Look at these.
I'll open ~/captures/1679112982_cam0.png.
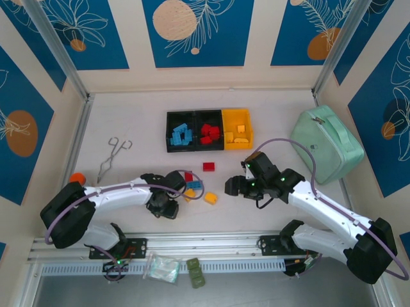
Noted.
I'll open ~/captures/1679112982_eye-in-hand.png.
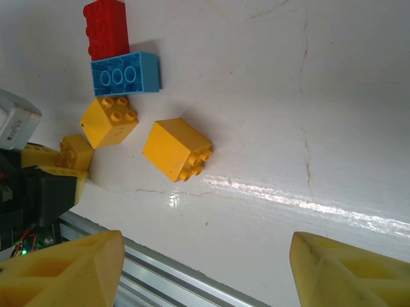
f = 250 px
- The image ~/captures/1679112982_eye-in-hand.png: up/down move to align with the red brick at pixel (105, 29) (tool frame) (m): 0.071 up
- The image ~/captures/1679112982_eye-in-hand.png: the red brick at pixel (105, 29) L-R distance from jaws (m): 0.087 to the left
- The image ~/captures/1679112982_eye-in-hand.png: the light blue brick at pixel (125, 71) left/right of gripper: left
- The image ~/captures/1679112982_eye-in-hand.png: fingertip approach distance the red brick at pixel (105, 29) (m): 0.169
